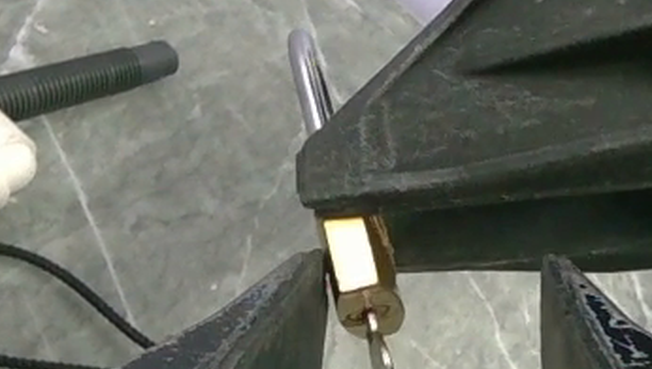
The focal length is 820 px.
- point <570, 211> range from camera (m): 0.176
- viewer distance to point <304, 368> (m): 0.133
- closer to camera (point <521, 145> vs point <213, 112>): point <521, 145>
